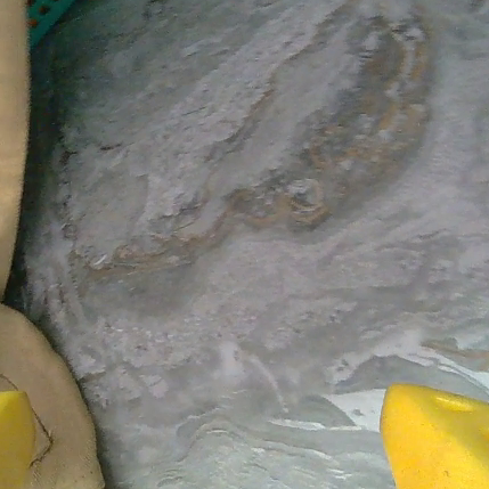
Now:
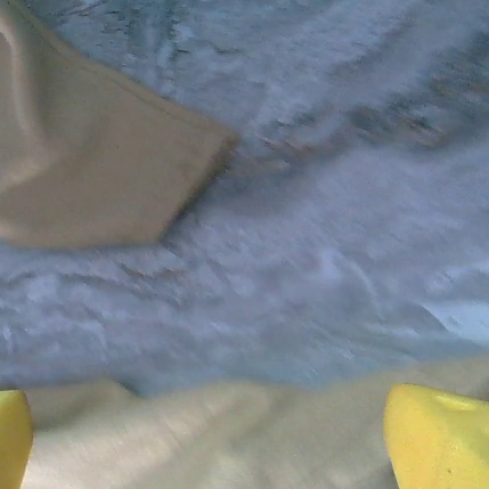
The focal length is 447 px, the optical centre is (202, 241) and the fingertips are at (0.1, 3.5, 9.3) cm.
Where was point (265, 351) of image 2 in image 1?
[184, 451]
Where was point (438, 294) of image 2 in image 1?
[340, 385]
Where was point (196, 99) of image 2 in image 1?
[89, 201]
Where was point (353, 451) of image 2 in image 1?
out of view
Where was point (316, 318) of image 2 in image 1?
[226, 415]
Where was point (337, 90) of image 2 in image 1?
[214, 174]
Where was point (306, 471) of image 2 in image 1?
out of view
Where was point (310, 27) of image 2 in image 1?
[180, 110]
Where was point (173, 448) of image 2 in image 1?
out of view
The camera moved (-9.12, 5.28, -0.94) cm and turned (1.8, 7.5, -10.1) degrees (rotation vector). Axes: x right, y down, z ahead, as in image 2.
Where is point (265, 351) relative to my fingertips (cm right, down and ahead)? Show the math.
In image 1: (184, 451)
Lens distortion: small
With the camera's turn undone = (184, 451) rotated by (-1.8, -7.5, 10.1) degrees = (85, 461)
Disparity in x = 85 - 265 = -180 px
Pixels from centre = 85 - 202 = -117 px
Depth = (focal length * move right - pixels from centre * move ahead) / disparity = (447 * (-9.12) - (-117) * (-0.94)) / (-180) = (-4076.64 - 109.98) / (-180) = -4186.62 / (-180) = 23.3 cm
Right of the camera = (x - centre x) * depth / focal length = (265 - 202) * 23.3 / 447 = 3.3 cm
Down from the camera = (y - centre y) * depth / focal length = (351 - 241) * 23.3 / 447 = 5.7 cm
Offset = (right, down, depth) - fingertips = (3.3, 5.7, 23.3) - (0.1, 3.5, 9.3) = (3.2, 2.2, 14.0) cm
Between the fingers? no
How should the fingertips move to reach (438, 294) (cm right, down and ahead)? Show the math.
In image 1: (340, 385)
Lens distortion: small
With the camera's turn undone = (340, 385) rotated by (-1.8, -7.5, 10.1) degrees = (252, 413)
Disparity in x = 252 - 438 = -186 px
Pixels from centre = 252 - 202 = 50 px
Depth = (focal length * move right - pixels from centre * move ahead) / disparity = (447 * (-9.12) - 50 * (-0.94)) / (-186) = (-4076.64 - (-47)) / (-186) = -4029.64 / (-186) = 21.7 cm
Right of the camera = (x - centre x) * depth / focal length = (438 - 202) * 21.7 / 447 = 11.5 cm
Down from the camera = (y - centre y) * depth / focal length = (294 - 241) * 21.7 / 447 = 2.6 cm
Offset = (right, down, depth) - fingertips = (11.5, 2.6, 21.7) - (0.1, 3.5, 9.3) = (11.4, -0.9, 12.4) cm
Between the fingers? no
